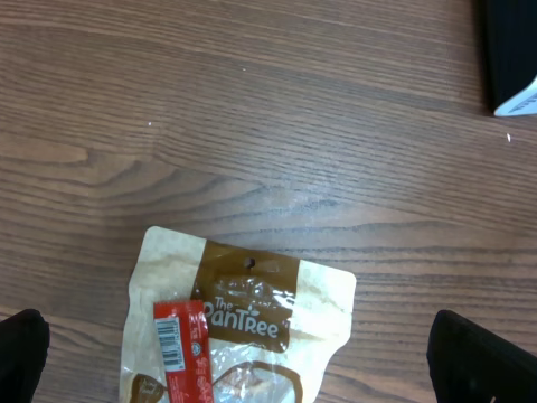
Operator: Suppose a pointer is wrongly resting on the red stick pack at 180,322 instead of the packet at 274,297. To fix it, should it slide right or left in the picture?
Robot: right
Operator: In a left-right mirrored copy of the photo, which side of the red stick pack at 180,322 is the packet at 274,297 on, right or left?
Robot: left
